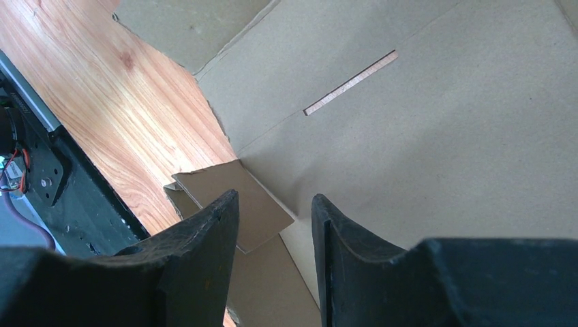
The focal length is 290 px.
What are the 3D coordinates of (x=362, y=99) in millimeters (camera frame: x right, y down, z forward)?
(42, -35, 161)

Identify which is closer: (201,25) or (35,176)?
(201,25)

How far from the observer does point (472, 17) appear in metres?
0.133

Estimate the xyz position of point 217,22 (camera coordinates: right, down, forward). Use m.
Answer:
(-0.045, -0.093, 0.194)

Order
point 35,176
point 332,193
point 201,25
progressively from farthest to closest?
point 35,176, point 201,25, point 332,193

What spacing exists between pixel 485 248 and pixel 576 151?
0.137 meters

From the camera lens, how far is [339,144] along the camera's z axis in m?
0.172

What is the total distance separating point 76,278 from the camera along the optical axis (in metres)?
0.040

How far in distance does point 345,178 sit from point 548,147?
0.095m

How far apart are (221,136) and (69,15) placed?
0.640 ft

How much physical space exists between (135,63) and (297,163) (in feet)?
0.527

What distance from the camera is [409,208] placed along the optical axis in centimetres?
16.1

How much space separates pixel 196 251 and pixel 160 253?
12mm

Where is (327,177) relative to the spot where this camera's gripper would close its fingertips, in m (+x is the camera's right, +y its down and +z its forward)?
(0.031, -0.008, 0.030)

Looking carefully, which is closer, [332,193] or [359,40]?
[359,40]

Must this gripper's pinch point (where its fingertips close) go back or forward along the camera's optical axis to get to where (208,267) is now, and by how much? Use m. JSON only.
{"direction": "back", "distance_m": 0.057}

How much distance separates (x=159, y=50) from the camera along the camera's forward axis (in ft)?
0.727

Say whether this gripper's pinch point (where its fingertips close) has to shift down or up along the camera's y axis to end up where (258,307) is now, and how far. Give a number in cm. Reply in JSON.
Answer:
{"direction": "down", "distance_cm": 6.8}

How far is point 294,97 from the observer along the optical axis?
0.588 ft

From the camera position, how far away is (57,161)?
301 millimetres

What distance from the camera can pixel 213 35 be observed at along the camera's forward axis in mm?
197

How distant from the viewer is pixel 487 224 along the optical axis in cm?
14.5

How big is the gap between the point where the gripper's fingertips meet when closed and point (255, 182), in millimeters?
51

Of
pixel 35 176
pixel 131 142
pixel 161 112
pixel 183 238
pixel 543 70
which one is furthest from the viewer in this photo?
pixel 35 176

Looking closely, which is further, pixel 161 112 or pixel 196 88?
pixel 161 112

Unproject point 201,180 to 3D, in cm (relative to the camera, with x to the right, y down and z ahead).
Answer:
(-4.9, 1.1, 16.8)

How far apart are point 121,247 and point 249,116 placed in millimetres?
207
